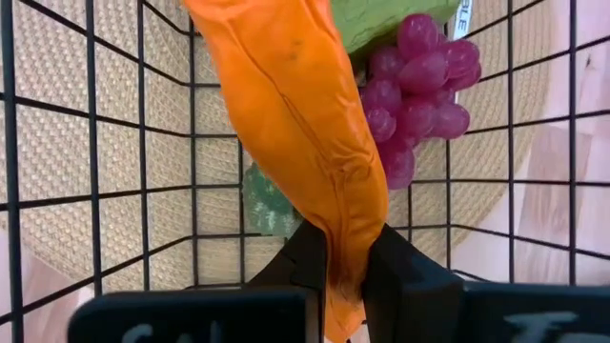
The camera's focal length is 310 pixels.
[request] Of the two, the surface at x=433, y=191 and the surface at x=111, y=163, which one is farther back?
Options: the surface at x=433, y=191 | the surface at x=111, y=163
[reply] the surface at x=433, y=191
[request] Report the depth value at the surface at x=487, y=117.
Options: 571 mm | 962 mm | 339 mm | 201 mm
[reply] 201 mm
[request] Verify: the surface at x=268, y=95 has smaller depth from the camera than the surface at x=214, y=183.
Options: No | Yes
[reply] Yes
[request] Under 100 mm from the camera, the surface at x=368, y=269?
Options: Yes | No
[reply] Yes
